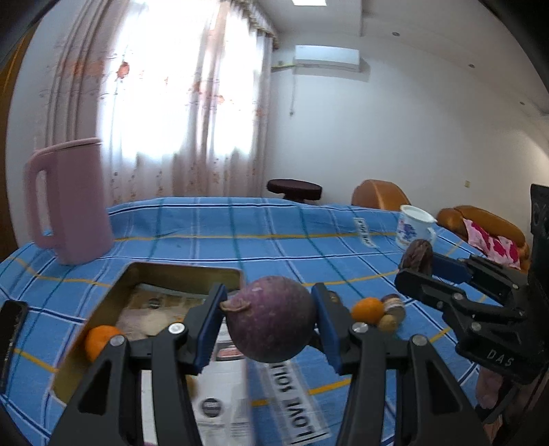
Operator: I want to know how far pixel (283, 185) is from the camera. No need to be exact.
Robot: Around 83 in
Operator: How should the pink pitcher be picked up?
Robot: Grip it firmly by its side handle and keep it upright.
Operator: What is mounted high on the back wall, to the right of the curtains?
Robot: A white air conditioner
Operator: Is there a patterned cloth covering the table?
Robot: Yes, the table is covered with a blue patterned cloth.
